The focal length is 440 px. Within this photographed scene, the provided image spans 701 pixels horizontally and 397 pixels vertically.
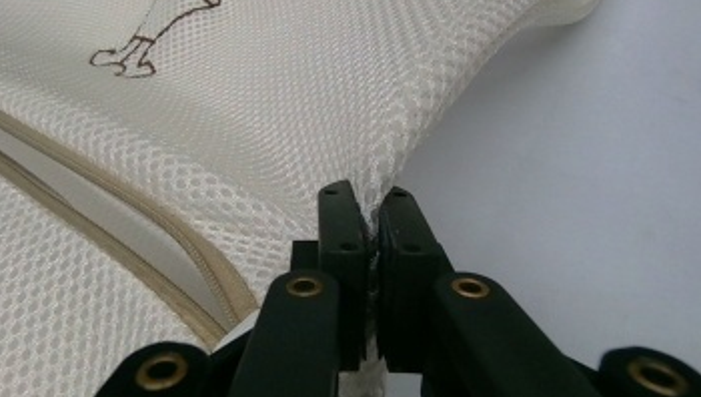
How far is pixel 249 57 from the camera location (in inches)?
7.98

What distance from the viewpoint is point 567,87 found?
21.6 cm

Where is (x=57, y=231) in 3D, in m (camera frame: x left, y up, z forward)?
(0.107, -0.012, 0.151)

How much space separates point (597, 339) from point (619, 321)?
1.1cm

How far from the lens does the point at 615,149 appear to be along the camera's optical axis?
193 mm

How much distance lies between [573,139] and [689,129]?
4.8 centimetres

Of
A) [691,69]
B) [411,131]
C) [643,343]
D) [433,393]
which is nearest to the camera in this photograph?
[433,393]

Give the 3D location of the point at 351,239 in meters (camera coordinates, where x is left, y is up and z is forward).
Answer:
(0.000, -0.008, 0.082)

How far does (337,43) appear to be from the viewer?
18.9 cm

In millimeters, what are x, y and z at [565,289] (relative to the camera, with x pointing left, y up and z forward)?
(-78, -33, 162)

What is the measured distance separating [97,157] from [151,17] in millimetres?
111

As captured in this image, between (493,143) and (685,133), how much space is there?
0.262 ft

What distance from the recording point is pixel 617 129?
20.0cm

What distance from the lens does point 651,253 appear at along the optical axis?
16.7 cm

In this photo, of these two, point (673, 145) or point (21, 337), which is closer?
point (21, 337)

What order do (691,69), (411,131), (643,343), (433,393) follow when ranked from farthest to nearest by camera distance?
1. (691,69)
2. (643,343)
3. (411,131)
4. (433,393)

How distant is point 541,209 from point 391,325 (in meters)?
0.125

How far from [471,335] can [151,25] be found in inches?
9.12

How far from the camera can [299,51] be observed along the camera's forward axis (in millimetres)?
195

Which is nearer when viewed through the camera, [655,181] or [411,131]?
[411,131]

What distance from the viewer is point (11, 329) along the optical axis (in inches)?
4.93

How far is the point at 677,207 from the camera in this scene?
17.6 centimetres
